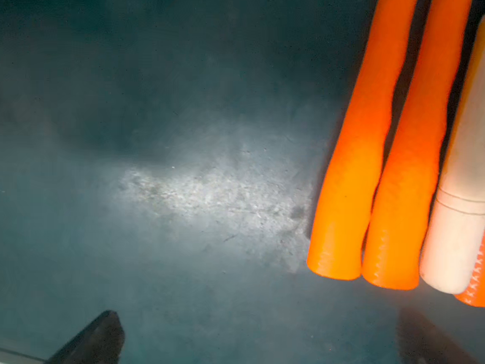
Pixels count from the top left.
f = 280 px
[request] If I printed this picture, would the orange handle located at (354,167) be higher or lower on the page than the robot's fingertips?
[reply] higher
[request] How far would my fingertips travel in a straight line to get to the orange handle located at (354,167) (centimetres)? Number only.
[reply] 8.8
